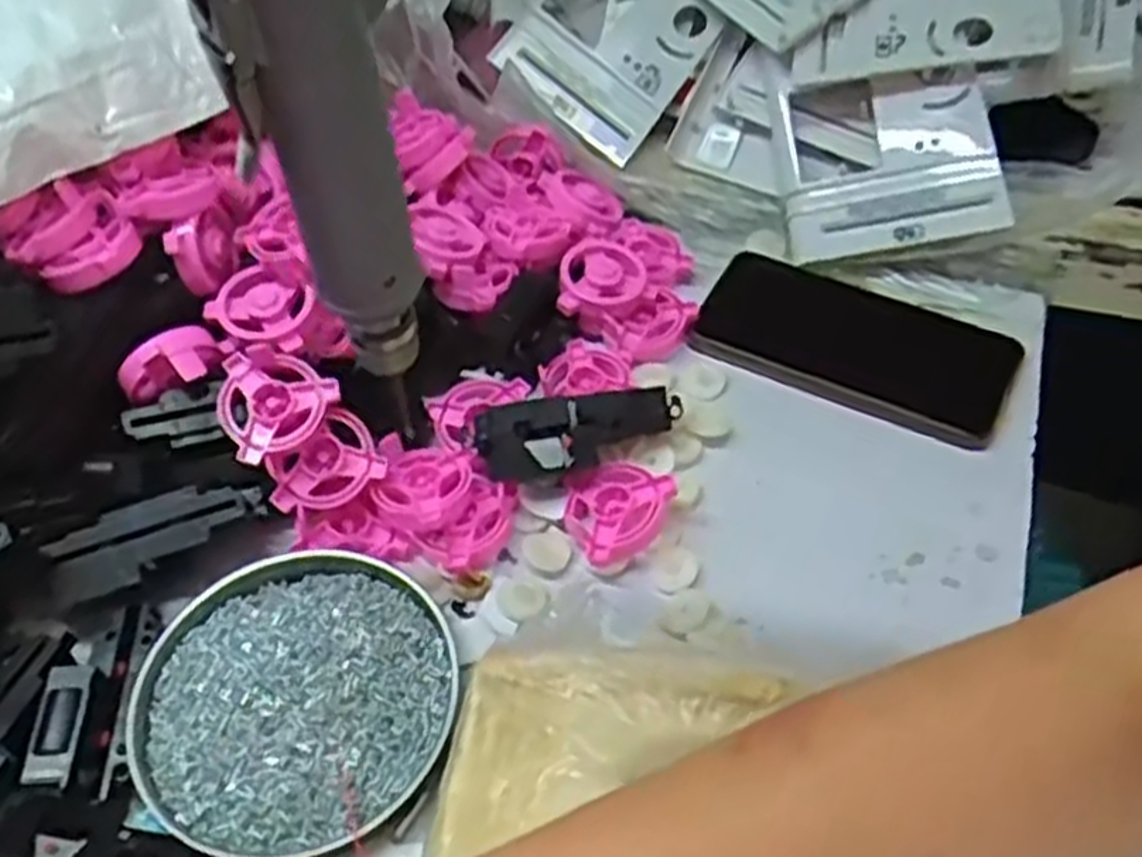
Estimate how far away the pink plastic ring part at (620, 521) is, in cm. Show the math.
Endpoints: (563, 515), (666, 515)
Physical size ≈ 4.9 cm
Apparent size = 666 - 563 = 103 px
Focal length ≈ 1040 px
Distance from the camera = focal length · physical size / apparent size = 1040 · 4.9 / 103 = 49.5 cm
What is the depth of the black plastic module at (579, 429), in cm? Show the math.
Endpoints: (474, 448), (683, 410)
Physical size ≈ 10.5 cm
Apparent size = √((683 - 474)² + (448 - 410)²) = 212 px
Distance from the camera = focal length · physical size / apparent size = 1040 · 10.5 / 212 = 51.5 cm
